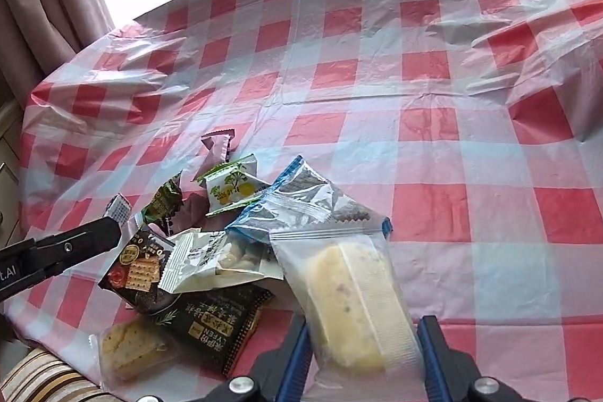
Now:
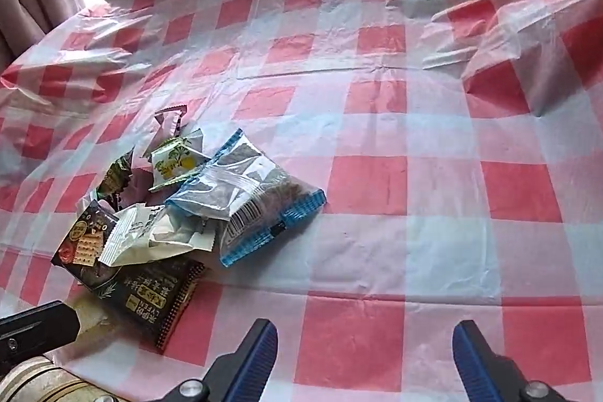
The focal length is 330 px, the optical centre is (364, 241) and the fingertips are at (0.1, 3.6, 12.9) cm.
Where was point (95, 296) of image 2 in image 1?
[151, 322]
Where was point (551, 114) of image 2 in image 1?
[593, 139]
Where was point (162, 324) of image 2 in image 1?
[228, 352]
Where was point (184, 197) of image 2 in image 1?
[248, 223]
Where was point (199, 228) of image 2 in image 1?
[265, 255]
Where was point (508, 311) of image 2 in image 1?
[568, 329]
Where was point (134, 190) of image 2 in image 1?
[187, 214]
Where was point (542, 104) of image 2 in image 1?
[584, 129]
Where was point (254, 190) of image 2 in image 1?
[326, 218]
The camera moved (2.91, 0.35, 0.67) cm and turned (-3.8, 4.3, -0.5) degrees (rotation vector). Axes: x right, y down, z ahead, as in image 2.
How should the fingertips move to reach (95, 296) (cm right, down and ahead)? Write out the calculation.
Match in image 1: (151, 322)
Lens distortion: too large to triangulate
Depth by eye ≈ 18.1 cm
Right of the camera ≈ -20.0 cm
Down from the camera ≈ 4.1 cm
From the fingertips = (right, down, depth) - fingertips = (-20.0, 4.1, 18.1) - (0.1, 3.6, 12.9) = (-20.1, 0.5, 5.2) cm
If I closed now, would that point be between the fingertips? no
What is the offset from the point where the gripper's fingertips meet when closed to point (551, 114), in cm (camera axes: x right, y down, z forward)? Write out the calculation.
Match in image 1: (593, 139)
Lens distortion: too large to triangulate
Depth by eye ≈ 23.9 cm
Right of the camera ≈ 16.3 cm
Down from the camera ≈ -11.1 cm
From the fingertips = (right, down, depth) - fingertips = (16.3, -11.1, 23.9) - (0.1, 3.6, 12.9) = (16.2, -14.7, 11.0) cm
If I closed now, would that point be between the fingertips? no
